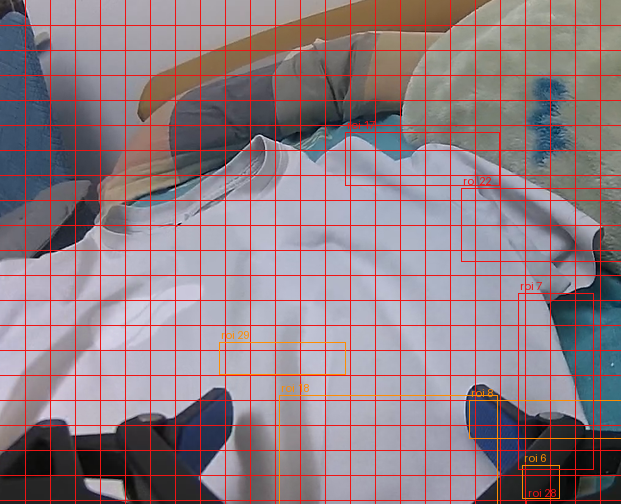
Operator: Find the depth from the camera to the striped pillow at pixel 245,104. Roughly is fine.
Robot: 62 centimetres
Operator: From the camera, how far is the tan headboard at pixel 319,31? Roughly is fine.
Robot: 86 centimetres
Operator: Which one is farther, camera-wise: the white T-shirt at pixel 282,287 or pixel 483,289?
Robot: the white T-shirt at pixel 282,287
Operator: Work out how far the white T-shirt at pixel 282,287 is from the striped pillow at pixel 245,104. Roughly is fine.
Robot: 43 centimetres
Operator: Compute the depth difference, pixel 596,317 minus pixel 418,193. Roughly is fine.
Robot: -7 centimetres
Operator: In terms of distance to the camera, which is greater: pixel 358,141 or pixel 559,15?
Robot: pixel 358,141
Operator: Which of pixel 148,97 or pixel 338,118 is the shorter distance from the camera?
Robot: pixel 338,118
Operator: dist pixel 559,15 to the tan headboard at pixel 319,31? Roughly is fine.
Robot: 72 centimetres
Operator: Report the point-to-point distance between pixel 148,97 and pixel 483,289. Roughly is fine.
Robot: 95 centimetres
